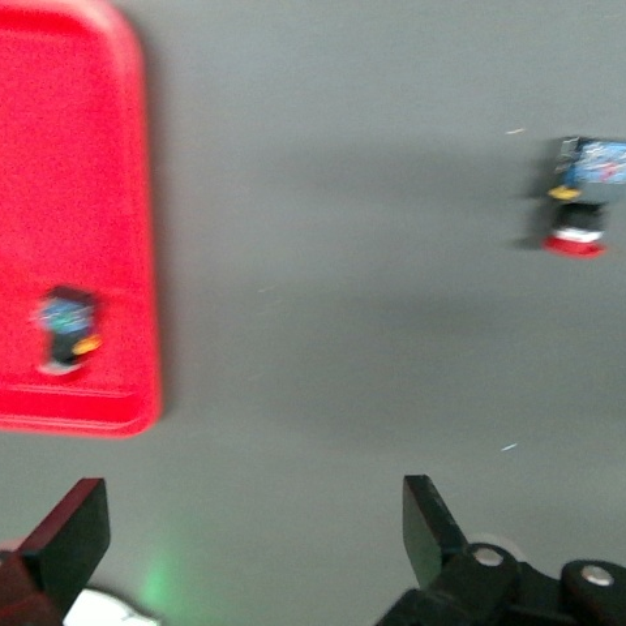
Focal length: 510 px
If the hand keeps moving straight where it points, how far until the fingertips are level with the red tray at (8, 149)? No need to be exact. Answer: approximately 0.20 metres
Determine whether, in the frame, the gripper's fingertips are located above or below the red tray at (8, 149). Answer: below
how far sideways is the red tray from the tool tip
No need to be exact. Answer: left by 0.19 metres
